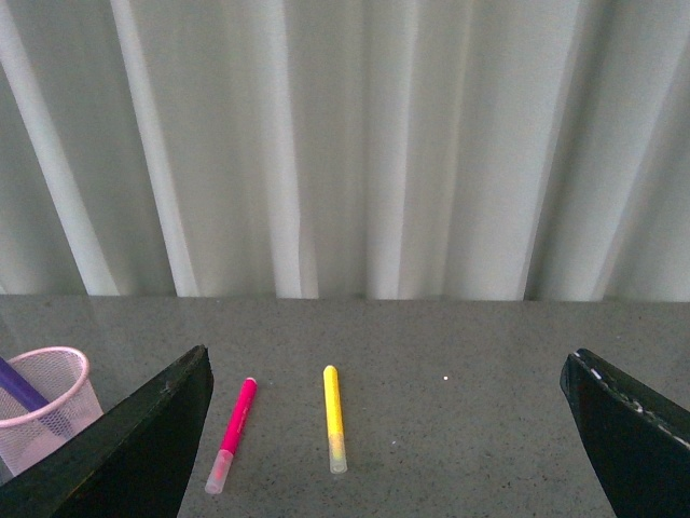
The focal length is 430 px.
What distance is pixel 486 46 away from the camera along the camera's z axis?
495 mm

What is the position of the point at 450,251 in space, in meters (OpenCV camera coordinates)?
(0.158, -0.018, 0.646)

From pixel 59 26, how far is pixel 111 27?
0.174 ft

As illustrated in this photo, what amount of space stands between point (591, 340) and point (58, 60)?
742mm

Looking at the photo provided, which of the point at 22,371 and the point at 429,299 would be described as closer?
the point at 22,371

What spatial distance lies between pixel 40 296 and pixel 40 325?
0.274 feet

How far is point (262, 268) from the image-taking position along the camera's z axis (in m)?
0.675

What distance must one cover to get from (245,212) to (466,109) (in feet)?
1.097

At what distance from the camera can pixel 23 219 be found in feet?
2.059

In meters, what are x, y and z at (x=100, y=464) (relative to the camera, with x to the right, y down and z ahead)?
(-0.037, 0.030, 0.064)

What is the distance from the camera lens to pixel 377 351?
0.544 m

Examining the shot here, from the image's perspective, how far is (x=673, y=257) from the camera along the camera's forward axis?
24.13 inches

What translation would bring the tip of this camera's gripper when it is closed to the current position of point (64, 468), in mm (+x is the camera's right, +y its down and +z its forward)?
(-49, 8, -37)

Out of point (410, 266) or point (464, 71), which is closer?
point (464, 71)

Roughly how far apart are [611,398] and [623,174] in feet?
1.854

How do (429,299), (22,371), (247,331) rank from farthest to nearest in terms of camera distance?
(429,299)
(247,331)
(22,371)

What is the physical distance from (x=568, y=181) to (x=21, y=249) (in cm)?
80.3

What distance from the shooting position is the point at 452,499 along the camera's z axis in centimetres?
37.1

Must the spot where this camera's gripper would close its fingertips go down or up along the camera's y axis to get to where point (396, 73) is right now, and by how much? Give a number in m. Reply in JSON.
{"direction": "up", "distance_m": 0.244}

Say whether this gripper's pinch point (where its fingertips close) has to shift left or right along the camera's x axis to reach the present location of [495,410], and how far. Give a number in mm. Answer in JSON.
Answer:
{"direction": "right", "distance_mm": 152}

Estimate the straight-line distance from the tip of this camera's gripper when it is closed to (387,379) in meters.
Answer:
0.416

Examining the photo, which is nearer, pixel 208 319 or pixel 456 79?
pixel 456 79

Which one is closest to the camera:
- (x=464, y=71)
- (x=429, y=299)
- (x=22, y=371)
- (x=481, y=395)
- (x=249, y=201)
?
(x=22, y=371)

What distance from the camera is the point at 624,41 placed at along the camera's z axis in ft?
1.581

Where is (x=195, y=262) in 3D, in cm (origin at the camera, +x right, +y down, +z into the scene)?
(-21.7, -0.2, 62.1)

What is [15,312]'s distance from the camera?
61.9 centimetres

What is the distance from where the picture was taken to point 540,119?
20.19 inches
